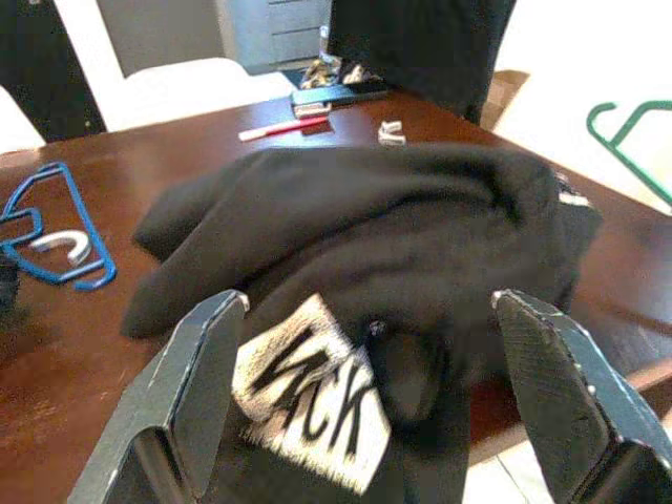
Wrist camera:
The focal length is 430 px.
[INFO] point 393,211 distance from viewpoint: 9 inches.
[INFO] point 209,400 → the white label near 310,404 length: 5 inches.
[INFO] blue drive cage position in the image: Not in view.
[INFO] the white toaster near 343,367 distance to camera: No white toaster in this image.
